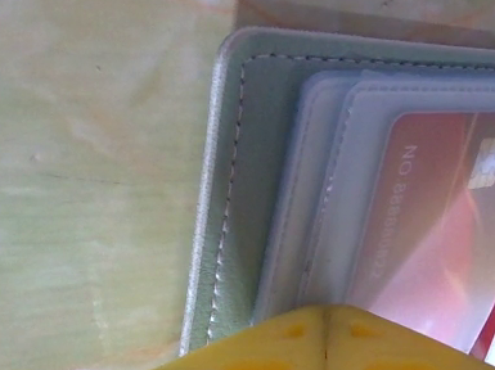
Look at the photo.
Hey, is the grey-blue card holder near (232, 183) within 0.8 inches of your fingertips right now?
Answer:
no
